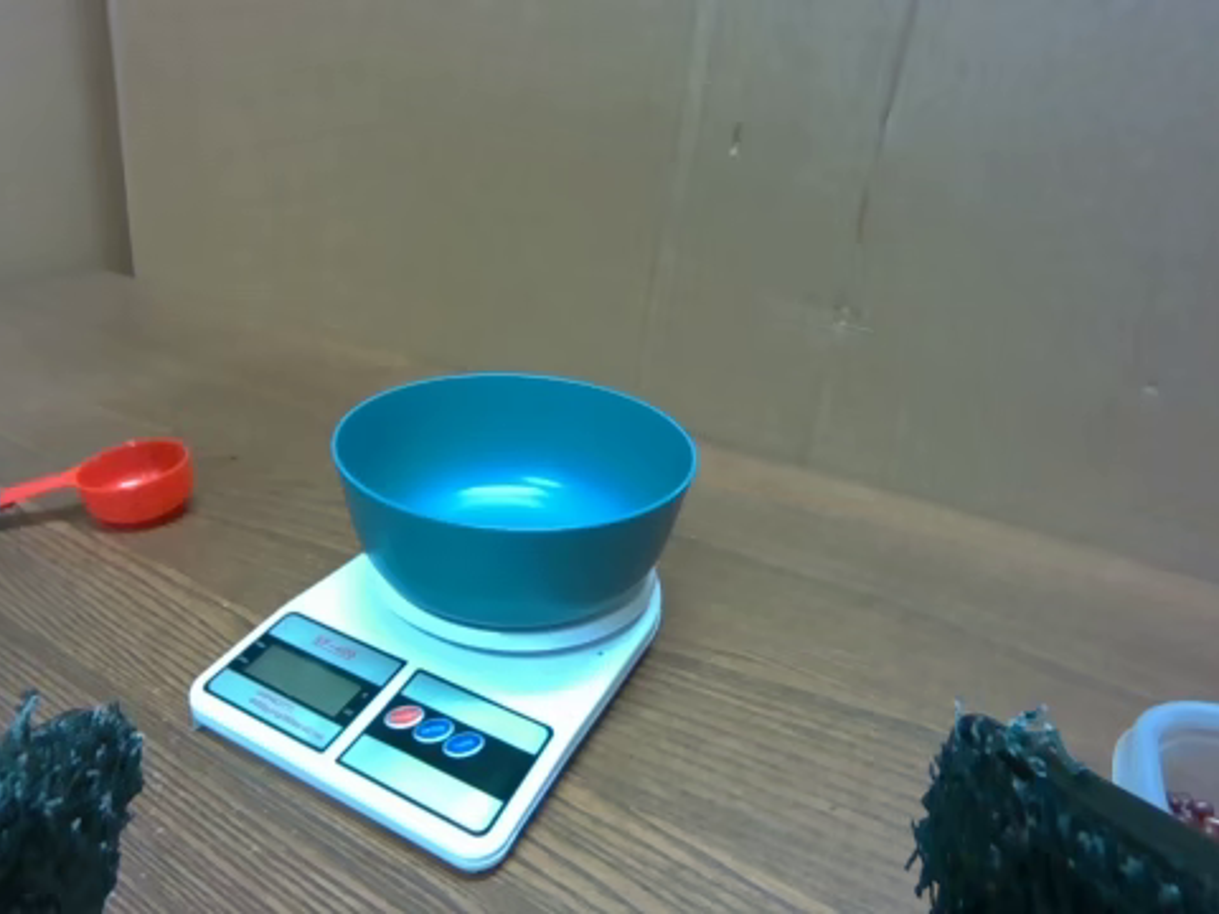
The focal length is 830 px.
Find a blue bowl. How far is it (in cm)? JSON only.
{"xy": [516, 473], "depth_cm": 46.1}
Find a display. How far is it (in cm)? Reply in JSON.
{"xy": [285, 671], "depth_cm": 35.1}
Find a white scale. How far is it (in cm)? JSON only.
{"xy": [427, 714], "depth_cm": 33.3}
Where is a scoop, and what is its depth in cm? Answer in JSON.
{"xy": [133, 481], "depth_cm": 50.1}
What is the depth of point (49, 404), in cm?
63.1
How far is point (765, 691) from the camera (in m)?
0.389
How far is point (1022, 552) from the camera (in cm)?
53.3
